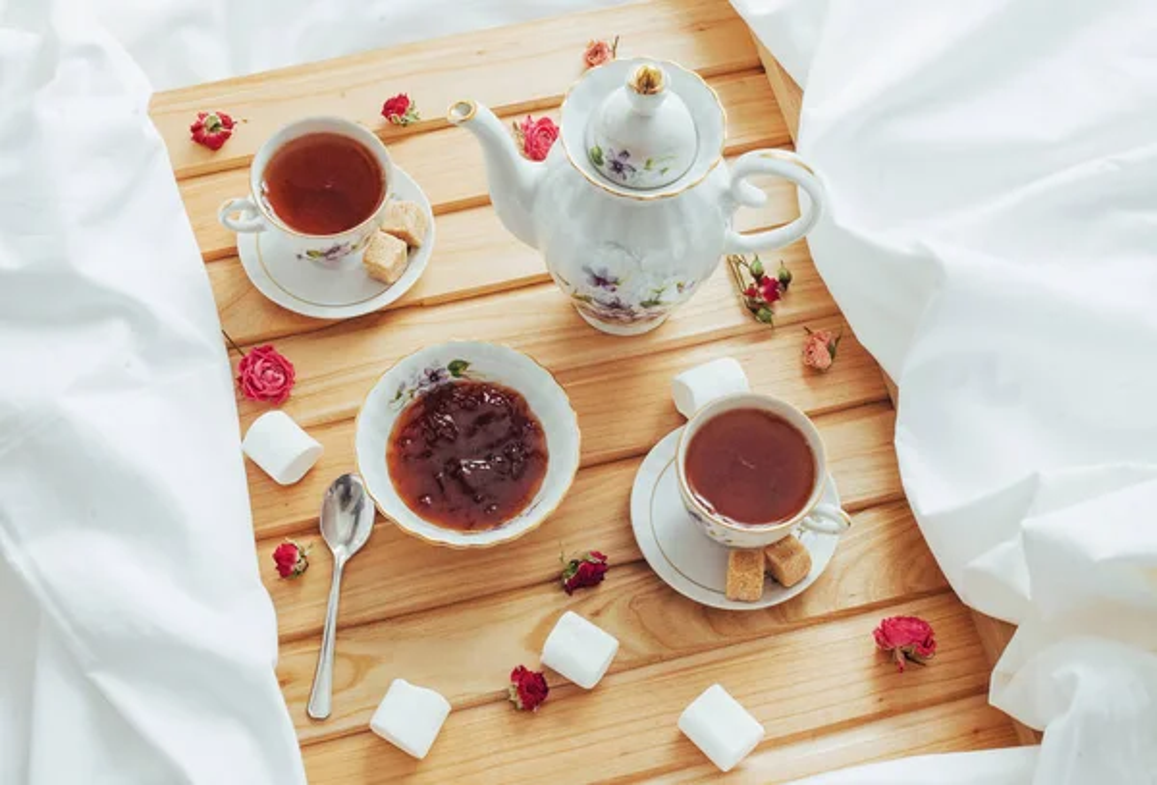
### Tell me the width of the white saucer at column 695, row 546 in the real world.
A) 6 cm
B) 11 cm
B)

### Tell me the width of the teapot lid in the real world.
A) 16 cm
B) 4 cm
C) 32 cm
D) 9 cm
D)

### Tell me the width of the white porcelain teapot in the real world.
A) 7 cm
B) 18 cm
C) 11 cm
B)

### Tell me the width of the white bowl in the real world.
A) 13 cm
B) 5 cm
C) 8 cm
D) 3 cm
A)

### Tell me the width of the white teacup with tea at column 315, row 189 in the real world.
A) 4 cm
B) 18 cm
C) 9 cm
C)

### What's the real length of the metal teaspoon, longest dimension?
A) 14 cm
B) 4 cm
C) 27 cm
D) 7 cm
A)

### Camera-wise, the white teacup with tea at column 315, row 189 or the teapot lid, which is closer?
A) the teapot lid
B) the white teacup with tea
A)

